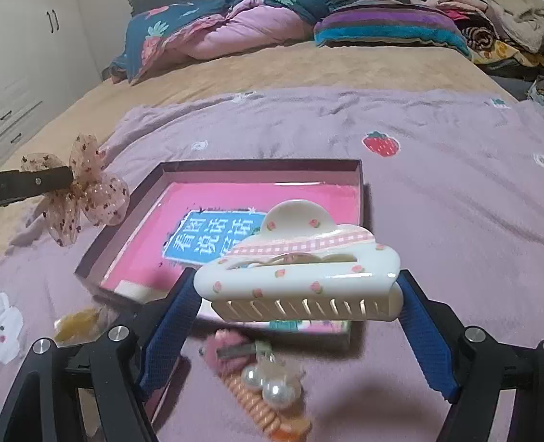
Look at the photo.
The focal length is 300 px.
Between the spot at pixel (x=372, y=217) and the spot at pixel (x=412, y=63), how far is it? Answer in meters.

0.698 m

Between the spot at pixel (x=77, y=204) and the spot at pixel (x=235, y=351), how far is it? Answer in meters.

0.179 m

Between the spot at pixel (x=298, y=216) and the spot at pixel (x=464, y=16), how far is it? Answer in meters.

1.607 m

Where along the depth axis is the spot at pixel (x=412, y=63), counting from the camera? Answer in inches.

28.7 in

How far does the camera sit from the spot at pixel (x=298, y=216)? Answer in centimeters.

11.2 cm

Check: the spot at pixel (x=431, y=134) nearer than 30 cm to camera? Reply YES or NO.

NO

